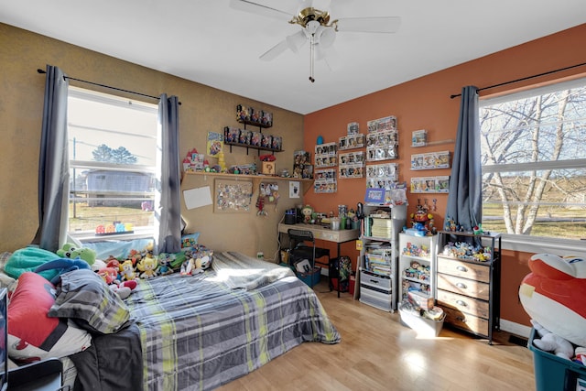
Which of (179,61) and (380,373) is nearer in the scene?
(380,373)

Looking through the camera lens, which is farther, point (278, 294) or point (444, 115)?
point (444, 115)

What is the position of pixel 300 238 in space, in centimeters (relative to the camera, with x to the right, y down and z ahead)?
(10, 56, 345)

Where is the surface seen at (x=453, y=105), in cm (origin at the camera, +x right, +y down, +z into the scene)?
(164, -92, 270)

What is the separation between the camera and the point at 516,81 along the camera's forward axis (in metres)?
2.33

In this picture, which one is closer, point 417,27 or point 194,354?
point 194,354

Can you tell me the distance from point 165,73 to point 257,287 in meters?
2.48

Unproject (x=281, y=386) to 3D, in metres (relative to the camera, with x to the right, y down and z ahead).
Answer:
(-0.07, 1.23, 1.70)

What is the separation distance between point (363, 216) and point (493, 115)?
1610 mm

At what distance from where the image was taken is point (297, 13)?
190 centimetres

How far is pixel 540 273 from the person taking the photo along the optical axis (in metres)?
1.32

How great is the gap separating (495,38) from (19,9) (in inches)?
146

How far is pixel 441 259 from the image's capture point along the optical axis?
2.45 m

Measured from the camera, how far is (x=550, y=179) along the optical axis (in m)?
2.27

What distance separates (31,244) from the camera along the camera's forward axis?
218cm

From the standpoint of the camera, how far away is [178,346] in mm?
1604

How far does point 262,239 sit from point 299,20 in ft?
8.88

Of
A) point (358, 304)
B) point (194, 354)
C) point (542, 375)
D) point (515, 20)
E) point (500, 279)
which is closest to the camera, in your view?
point (542, 375)

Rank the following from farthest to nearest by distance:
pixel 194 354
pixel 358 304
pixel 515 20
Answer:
pixel 358 304, pixel 515 20, pixel 194 354

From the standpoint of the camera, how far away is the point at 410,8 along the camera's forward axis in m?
1.88

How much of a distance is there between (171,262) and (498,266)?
306cm

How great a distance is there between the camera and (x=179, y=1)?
182 cm

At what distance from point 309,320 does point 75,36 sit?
313 cm
